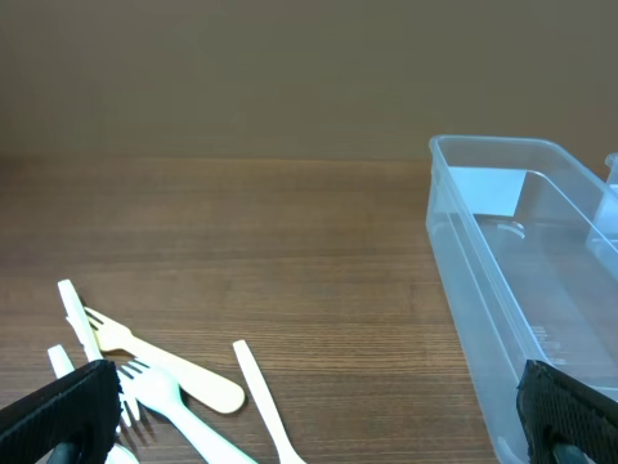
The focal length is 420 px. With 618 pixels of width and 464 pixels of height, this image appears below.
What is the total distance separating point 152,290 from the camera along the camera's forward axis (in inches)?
14.73

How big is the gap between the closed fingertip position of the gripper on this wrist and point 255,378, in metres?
0.21

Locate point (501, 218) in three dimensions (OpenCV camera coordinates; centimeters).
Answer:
(21.7, -1.5, 46.3)

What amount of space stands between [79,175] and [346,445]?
19.78 inches

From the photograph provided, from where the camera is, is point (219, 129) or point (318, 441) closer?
point (318, 441)

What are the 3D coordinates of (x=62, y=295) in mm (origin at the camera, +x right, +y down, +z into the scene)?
(-215, 56, 368)

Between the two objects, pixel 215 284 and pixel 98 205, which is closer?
pixel 215 284

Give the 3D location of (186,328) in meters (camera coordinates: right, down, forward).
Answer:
(-0.098, 0.077, 0.336)

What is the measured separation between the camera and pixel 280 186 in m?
0.55

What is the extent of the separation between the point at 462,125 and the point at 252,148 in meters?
0.30

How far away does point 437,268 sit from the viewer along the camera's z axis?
40.2 cm

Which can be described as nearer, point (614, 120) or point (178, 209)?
point (178, 209)

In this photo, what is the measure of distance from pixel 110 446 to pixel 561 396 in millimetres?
95

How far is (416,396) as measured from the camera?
0.927 feet

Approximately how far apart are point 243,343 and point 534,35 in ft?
1.70

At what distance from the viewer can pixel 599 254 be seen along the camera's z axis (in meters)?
0.38

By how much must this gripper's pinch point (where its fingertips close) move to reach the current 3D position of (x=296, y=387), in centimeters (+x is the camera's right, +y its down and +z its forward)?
(-1.0, 7.3, 19.4)

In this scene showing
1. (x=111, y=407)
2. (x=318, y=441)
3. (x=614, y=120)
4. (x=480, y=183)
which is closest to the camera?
(x=111, y=407)

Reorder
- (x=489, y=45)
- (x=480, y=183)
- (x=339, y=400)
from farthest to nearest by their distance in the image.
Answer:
(x=489, y=45) > (x=480, y=183) > (x=339, y=400)

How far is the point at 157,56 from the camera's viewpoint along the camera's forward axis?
550 mm

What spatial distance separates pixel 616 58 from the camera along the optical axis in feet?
1.75

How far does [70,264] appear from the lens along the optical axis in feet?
1.33

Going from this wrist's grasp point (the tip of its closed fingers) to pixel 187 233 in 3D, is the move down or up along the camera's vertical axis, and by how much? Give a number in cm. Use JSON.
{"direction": "up", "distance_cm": 3.2}

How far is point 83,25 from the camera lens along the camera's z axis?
1.747 feet

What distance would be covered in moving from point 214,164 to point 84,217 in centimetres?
19.1

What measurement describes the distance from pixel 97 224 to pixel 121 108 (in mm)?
207

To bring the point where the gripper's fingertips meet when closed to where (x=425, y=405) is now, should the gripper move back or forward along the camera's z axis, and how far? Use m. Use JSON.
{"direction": "forward", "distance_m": 0.182}
